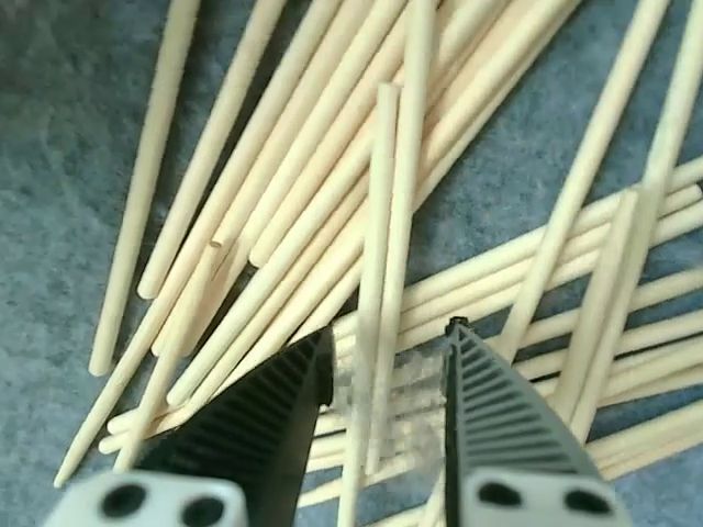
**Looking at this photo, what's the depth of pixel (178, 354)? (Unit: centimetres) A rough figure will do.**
Roughly 15 cm.

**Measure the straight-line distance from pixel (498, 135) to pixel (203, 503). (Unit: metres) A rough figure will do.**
Roughly 0.10 m.

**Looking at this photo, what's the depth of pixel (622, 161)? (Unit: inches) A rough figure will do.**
Roughly 5 in.

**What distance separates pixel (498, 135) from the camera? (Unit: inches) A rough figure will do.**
Roughly 5 in.

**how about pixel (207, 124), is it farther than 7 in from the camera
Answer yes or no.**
No.

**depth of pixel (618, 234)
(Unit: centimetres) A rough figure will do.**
Roughly 13 cm.

